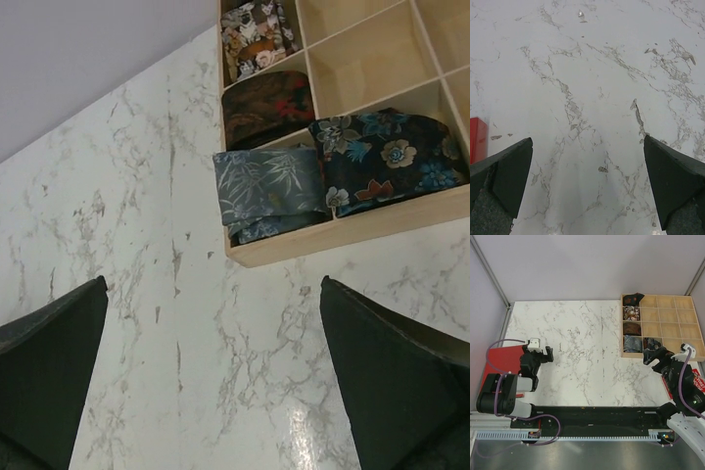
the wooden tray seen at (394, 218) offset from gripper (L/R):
Right by 6.1 in.
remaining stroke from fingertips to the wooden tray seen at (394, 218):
5.5 in.
